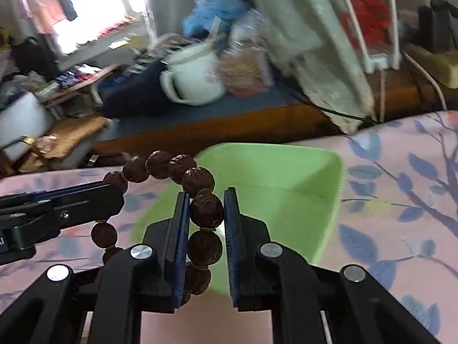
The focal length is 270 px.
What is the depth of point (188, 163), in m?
0.149
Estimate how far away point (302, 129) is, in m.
0.369
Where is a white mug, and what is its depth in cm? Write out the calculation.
Position in the image: (190, 81)
Opposite edges: (161, 84), (215, 70)
Span in pixels = √((215 − 161)² + (84 − 70)²) = 56 px
True span ≈ 9.2 cm
Distance from the camera = focal length × true span ÷ span in pixels = 270 × 9.2 ÷ 56 = 44.4 cm
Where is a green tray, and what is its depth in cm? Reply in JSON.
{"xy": [288, 187], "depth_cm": 29.0}
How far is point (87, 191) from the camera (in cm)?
13.8
